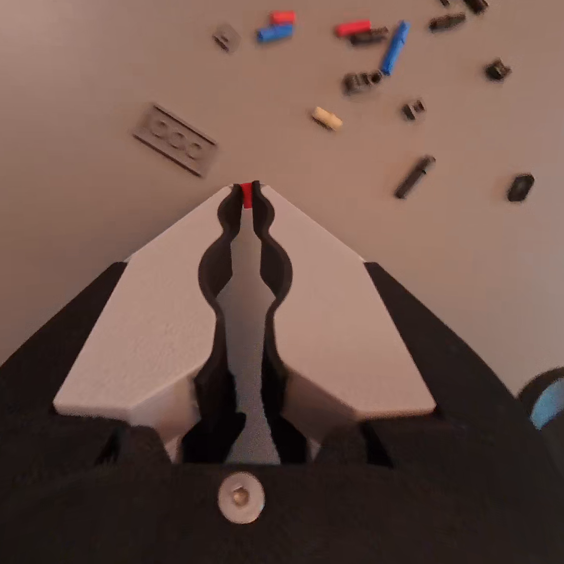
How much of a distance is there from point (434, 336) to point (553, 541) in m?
0.033

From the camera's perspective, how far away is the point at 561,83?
20.0cm

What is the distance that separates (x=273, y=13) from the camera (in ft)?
0.488

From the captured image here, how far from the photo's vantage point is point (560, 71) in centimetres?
19.9

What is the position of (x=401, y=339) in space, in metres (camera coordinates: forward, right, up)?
(0.081, 0.022, -0.010)

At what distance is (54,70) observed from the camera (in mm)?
134

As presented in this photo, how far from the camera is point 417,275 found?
196 millimetres

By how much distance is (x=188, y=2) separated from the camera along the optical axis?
0.470 feet

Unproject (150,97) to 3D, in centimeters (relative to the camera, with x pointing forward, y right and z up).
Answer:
(14.6, -5.4, 7.6)

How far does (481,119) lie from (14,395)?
0.213 meters

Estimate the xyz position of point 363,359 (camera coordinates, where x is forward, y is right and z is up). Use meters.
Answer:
(0.076, 0.014, -0.013)

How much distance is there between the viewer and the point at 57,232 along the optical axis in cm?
14.6

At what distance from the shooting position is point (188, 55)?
0.483 ft

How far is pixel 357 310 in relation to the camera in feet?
0.280
